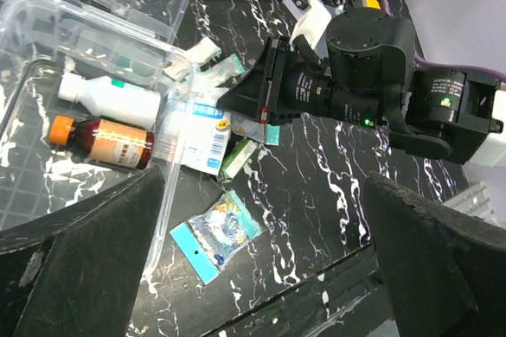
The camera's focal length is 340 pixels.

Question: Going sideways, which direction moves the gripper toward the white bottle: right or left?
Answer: Left.

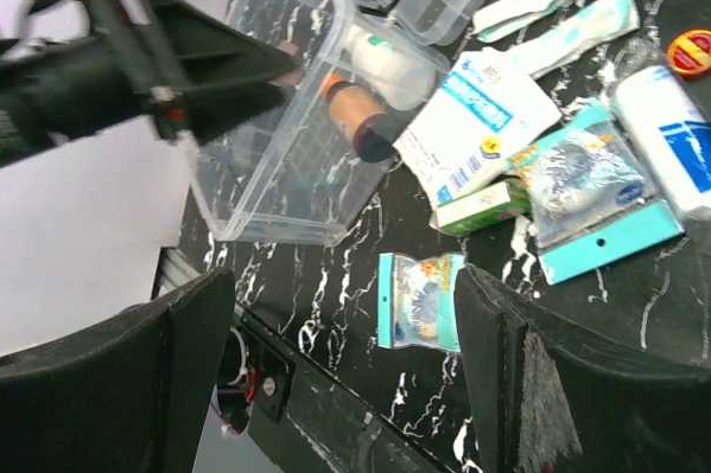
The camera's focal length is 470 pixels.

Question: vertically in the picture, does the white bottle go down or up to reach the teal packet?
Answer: Down.

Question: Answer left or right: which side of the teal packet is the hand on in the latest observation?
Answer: Left.

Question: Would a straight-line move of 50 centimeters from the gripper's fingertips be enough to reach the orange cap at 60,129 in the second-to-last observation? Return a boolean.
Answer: True

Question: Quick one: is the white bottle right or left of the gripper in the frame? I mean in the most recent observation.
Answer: Right.

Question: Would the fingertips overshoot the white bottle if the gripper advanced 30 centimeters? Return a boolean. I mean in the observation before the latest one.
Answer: True

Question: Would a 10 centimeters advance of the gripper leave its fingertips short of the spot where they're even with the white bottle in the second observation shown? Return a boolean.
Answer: True

